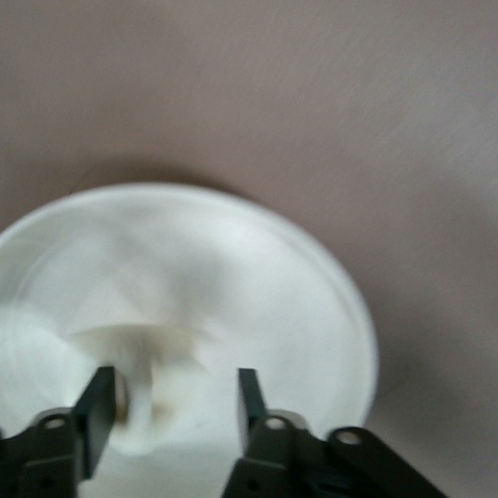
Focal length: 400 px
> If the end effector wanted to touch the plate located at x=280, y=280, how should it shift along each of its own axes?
Right by 4.7 cm, up by 4.8 cm, forward by 2.6 cm.
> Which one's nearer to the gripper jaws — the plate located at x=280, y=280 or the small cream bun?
The small cream bun.
